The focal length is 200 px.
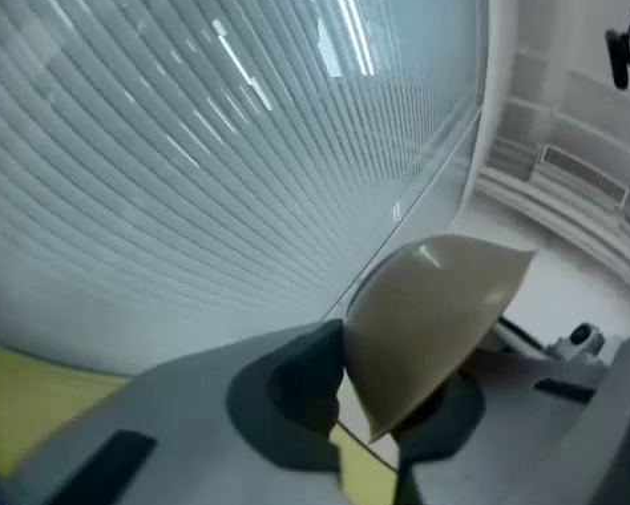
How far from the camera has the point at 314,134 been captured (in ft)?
0.95

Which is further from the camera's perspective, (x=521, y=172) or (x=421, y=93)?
(x=521, y=172)

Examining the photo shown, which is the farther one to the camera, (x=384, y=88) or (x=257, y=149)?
(x=384, y=88)

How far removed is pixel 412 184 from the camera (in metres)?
0.61

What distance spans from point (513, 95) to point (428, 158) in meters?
1.61

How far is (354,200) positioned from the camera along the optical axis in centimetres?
45.0

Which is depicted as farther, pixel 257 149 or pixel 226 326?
pixel 226 326

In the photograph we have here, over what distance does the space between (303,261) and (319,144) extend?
9.92 inches

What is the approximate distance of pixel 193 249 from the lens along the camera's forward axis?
0.28 metres

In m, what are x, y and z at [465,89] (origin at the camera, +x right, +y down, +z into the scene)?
(0.590, -0.652, 0.503)

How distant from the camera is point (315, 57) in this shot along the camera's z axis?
20.8cm

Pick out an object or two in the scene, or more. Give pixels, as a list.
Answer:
- bowl (435,312)

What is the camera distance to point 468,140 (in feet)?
2.56

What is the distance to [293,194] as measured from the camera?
0.34 metres

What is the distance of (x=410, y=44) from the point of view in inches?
10.27

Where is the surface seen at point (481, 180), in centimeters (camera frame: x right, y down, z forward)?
(148.9, -62.6, 134.4)

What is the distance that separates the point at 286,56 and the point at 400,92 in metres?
0.30

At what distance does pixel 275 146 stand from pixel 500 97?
1.68 meters
